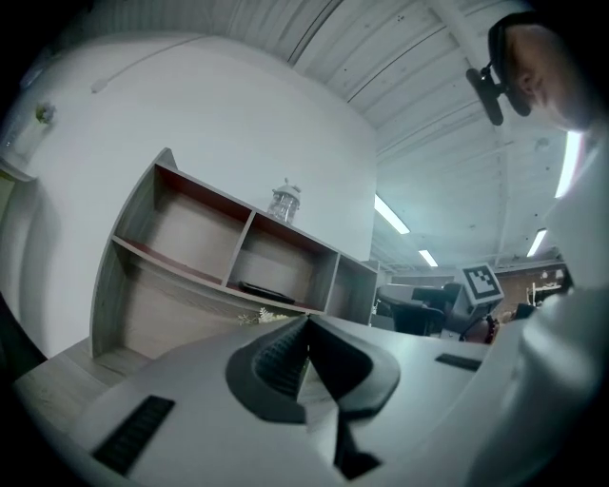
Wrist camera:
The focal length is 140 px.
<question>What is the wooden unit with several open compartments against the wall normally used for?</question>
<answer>Storing or displaying things</answer>
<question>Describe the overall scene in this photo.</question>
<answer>A fisheye view looks past a gripper with black fingers toward a wooden shelf unit against a white wall, with a clear container on top of it. A person wearing something dark on their head is partly visible at the upper right. Behind them is a room with a pale ribbed ceiling and bright strip lights.</answer>
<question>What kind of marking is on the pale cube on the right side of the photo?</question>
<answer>A black-and-white square marker pattern</answer>
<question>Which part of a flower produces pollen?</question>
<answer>The anther</answer>
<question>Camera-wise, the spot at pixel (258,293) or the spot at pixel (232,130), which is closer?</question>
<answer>That's the spot at pixel (258,293).</answer>
